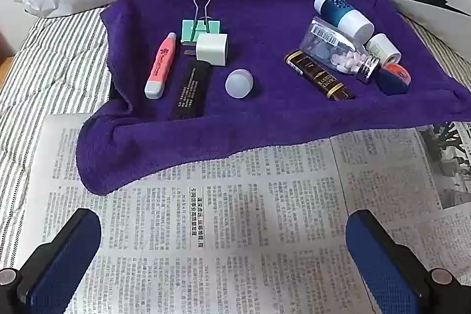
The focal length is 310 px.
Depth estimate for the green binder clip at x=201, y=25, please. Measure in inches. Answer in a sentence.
From the lens, the green binder clip at x=201, y=25 is about 12.5 in away.
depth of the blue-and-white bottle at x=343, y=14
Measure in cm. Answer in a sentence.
The distance from the camera to the blue-and-white bottle at x=343, y=14 is 31.2 cm.
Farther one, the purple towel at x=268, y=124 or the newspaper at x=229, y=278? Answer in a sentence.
Looking at the purple towel at x=268, y=124 and the newspaper at x=229, y=278, the one further back is the purple towel.
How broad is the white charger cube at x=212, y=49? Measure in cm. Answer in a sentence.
The white charger cube at x=212, y=49 is approximately 3.1 cm in width.
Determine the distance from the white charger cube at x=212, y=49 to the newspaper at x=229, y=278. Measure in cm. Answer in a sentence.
The Euclidean distance from the white charger cube at x=212, y=49 to the newspaper at x=229, y=278 measures 20.2 cm.
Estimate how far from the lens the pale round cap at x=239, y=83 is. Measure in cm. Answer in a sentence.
Measured from the camera, the pale round cap at x=239, y=83 is 26.5 cm away.
